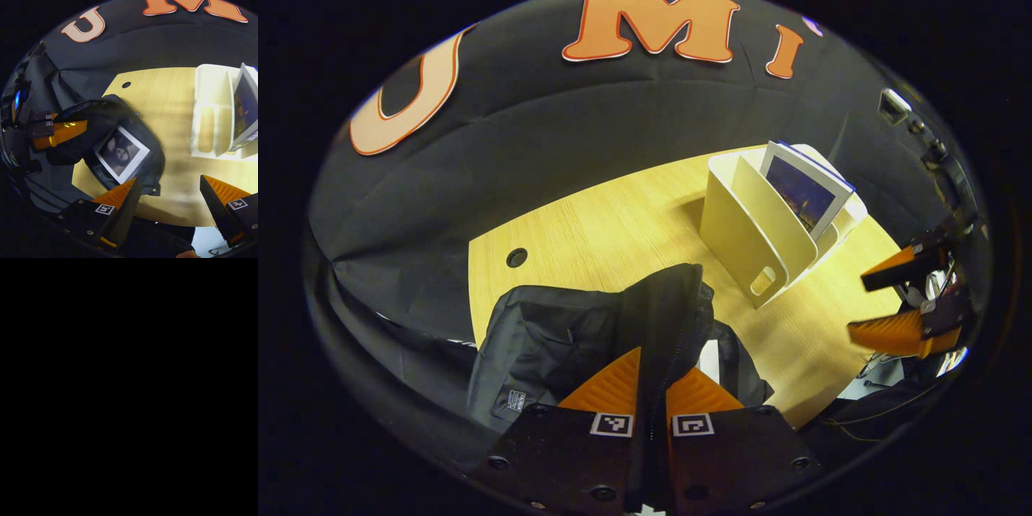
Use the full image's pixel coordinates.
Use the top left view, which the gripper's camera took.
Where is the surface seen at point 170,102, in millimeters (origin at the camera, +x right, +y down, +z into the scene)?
(151, -114, 408)

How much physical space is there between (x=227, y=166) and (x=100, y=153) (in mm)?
427

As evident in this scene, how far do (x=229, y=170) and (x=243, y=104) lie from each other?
0.214 m

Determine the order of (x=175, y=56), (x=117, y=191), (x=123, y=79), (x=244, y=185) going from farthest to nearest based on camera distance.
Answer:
(x=123, y=79) > (x=175, y=56) > (x=244, y=185) > (x=117, y=191)

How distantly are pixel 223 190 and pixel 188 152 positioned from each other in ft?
0.807

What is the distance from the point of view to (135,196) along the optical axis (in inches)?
4.51

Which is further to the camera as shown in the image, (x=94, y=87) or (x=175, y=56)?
(x=94, y=87)

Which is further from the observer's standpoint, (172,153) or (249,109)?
(172,153)

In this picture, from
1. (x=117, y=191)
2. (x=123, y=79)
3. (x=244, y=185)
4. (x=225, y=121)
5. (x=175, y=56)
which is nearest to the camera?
(x=117, y=191)

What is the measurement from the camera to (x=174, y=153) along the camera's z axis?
32.2 cm

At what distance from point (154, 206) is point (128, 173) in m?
0.147

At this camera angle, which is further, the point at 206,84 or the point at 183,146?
the point at 183,146

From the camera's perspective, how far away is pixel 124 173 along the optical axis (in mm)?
342

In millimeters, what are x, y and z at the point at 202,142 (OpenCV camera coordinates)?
(212, 47, 286)

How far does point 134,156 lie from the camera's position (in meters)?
0.343

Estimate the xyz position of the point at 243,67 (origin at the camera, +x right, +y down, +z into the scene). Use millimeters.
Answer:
(212, -152, 110)

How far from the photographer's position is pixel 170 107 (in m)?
0.400

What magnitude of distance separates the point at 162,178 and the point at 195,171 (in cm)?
10.2

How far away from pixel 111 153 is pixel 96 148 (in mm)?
81

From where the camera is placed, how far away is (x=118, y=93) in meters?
0.592

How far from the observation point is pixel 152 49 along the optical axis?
0.406 m

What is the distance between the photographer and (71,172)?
699 millimetres

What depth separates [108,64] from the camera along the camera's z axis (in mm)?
586
